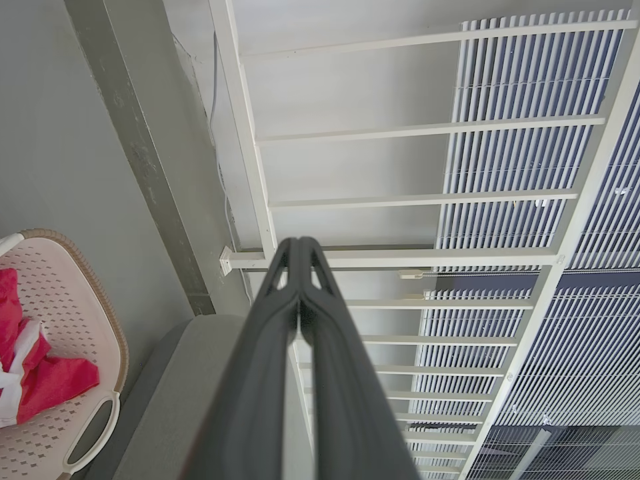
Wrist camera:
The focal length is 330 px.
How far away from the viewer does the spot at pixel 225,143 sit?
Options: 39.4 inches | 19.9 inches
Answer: 39.4 inches
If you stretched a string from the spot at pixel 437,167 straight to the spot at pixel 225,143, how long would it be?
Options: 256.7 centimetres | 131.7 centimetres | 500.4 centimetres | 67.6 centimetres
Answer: 67.6 centimetres
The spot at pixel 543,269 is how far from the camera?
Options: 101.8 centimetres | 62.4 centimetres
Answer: 101.8 centimetres
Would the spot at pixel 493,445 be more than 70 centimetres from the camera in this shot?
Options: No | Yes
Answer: Yes
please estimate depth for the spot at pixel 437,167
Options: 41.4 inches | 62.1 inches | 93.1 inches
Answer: 41.4 inches
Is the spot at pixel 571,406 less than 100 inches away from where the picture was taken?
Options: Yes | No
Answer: Yes
